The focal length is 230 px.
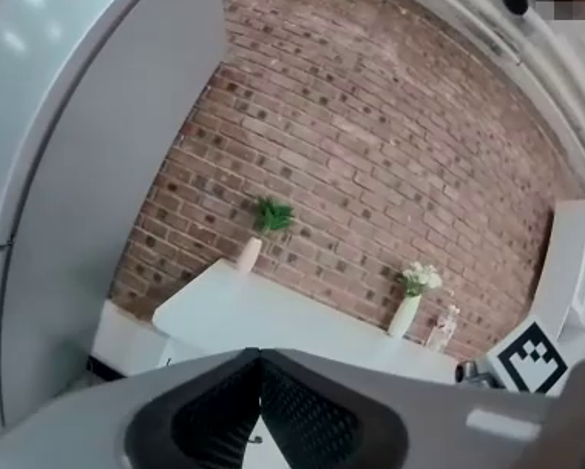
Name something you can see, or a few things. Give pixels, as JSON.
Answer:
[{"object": "desk", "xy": [273, 309]}]

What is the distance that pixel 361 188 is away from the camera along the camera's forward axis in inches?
36.99

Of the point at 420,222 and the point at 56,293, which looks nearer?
the point at 56,293

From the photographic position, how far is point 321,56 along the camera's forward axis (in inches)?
35.20

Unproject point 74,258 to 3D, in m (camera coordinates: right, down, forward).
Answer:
(-0.561, 0.064, 0.452)

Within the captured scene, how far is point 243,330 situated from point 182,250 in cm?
57.7

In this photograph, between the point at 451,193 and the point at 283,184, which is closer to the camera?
the point at 283,184

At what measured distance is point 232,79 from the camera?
2.726 feet

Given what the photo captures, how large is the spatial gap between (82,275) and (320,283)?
0.828m

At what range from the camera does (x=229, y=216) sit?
2.790 ft

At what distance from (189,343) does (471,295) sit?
1.358 metres

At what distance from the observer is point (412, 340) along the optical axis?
1.016 meters

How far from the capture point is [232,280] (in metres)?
0.627

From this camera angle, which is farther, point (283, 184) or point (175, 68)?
point (283, 184)

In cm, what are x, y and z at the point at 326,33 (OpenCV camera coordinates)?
(18.6, -93.3, 89.6)

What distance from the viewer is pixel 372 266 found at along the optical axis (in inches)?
37.81

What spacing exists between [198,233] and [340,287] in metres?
0.601

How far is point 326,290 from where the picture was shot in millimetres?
928
